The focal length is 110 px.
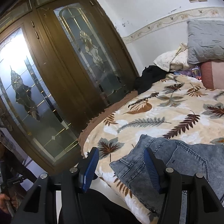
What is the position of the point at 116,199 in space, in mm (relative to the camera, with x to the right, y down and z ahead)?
(21, 621, 563)

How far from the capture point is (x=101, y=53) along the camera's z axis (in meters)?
1.07

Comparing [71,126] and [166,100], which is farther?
[71,126]

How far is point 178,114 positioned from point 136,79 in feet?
1.81

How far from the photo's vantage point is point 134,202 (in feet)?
0.68

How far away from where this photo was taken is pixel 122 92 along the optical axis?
4.212 ft

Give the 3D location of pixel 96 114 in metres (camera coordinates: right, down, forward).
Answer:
(-0.170, 0.029, 1.173)

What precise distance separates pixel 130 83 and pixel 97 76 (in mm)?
434

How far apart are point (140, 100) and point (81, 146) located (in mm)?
499

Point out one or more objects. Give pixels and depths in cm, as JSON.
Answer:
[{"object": "leaf-print blanket", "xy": [161, 119], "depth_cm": 42.3}, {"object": "jeans", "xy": [178, 165], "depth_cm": 19.0}]

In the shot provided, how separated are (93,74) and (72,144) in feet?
2.65

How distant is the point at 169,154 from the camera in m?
0.22

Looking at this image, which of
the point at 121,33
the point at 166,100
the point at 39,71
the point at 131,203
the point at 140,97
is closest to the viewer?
the point at 131,203

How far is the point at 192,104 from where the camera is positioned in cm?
39.9

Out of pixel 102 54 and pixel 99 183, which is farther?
pixel 102 54

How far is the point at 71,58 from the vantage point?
0.94 meters

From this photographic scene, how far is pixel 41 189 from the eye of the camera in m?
0.05

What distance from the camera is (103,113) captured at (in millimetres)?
721
